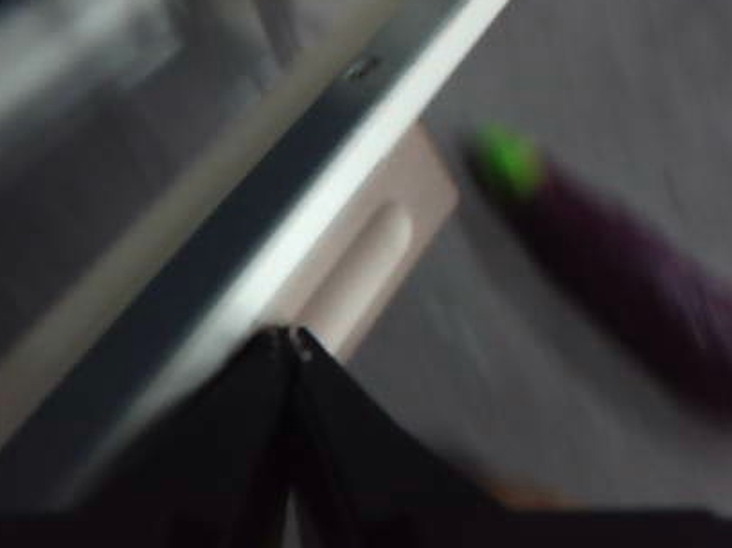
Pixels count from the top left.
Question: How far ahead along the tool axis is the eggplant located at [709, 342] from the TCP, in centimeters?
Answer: That'd be 16.7 cm.

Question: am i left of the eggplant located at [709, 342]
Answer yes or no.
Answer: yes

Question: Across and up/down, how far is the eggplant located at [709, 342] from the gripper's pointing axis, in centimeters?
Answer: Move the gripper 15.9 cm to the right and 9.2 cm down.

